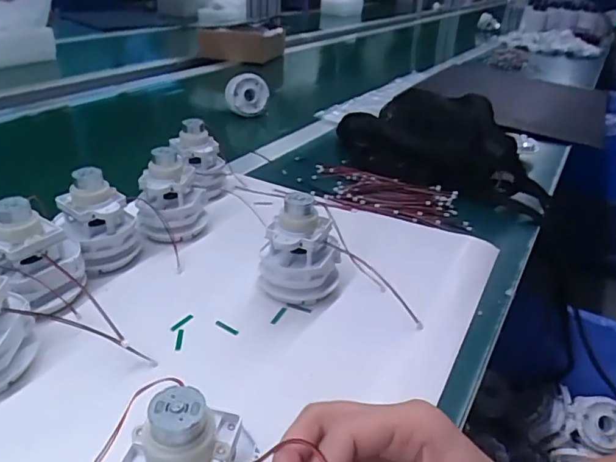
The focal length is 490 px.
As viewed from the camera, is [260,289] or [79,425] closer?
[79,425]

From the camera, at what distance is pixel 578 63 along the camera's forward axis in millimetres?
2094

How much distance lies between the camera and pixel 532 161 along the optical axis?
2.564 feet

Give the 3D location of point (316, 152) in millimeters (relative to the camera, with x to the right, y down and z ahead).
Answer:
(12, -111, 691)

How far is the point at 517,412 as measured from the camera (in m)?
0.722

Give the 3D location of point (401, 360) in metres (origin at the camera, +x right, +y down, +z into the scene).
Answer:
(0.087, 0.120, 0.454)

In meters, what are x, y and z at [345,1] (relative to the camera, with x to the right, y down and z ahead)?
(0.186, -1.138, 2.424)

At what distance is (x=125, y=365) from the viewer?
0.328m

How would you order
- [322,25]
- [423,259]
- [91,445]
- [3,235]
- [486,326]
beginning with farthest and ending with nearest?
[322,25] > [423,259] > [486,326] > [3,235] > [91,445]

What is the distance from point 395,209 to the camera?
1.826ft

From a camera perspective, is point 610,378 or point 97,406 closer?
point 97,406

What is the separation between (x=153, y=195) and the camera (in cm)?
44.9

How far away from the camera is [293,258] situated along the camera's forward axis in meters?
0.391

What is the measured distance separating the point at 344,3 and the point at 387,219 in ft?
7.131

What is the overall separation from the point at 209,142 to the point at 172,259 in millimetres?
158

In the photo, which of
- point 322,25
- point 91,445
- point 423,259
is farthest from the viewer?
point 322,25

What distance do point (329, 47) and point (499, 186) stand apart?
1.314m

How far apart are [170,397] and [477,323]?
0.279 metres

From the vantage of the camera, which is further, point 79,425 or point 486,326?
point 486,326

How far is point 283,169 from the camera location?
612mm

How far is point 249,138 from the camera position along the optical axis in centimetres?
82.6

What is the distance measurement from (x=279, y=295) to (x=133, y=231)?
0.154 m

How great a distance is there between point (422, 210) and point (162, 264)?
0.297 meters
